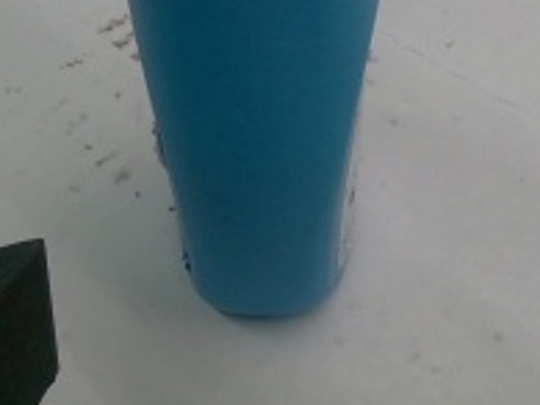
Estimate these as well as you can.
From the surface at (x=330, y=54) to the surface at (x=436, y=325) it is 3.8 inches.
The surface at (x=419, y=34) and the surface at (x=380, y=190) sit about 3.2 inches from each other.
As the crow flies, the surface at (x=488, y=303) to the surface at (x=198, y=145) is 4.0 inches.
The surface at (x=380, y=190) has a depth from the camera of 7.8 inches.
